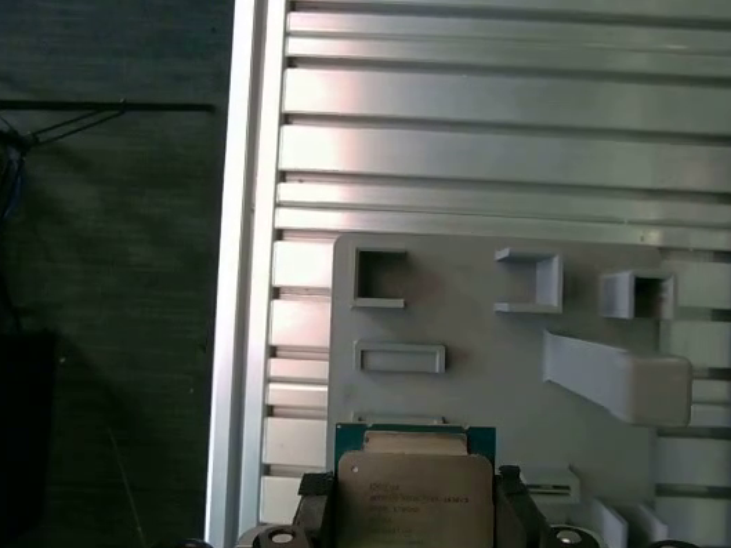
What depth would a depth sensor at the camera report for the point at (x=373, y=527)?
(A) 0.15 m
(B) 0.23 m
(A) 0.15 m

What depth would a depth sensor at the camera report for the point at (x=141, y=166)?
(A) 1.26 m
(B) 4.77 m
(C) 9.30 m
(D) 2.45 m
(A) 1.26 m

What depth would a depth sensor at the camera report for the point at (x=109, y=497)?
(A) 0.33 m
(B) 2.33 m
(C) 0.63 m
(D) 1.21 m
(D) 1.21 m

